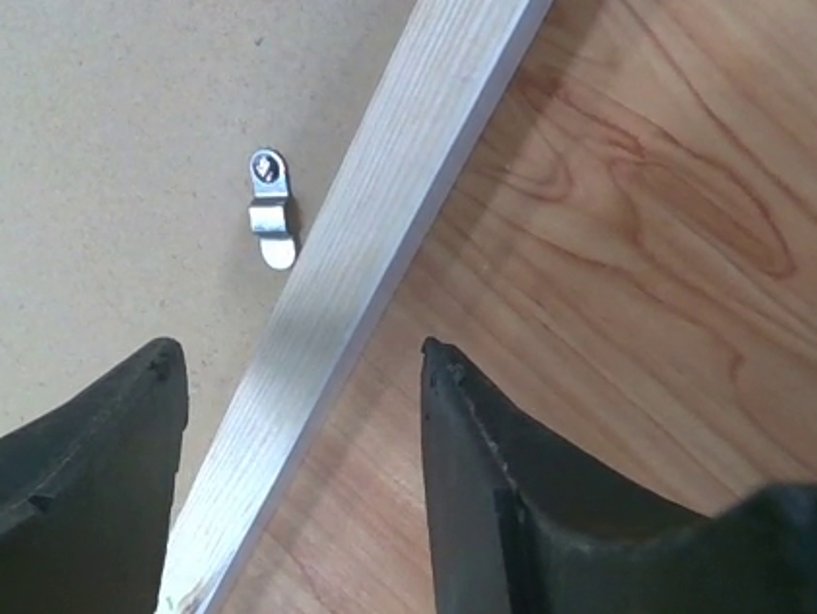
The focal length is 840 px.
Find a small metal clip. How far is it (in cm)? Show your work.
Position in the image: (268, 170)
Edge pixels: (263, 148), (276, 268)
Size in the image = √((276 − 263)² + (268 − 148)²) = 121 px
Physical size ≈ 2.4 cm
Depth = focal length × physical size / size in the image = 840 × 2.4 / 121 = 16.7 cm
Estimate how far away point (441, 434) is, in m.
0.12
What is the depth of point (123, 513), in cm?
10.4
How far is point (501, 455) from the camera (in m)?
0.09
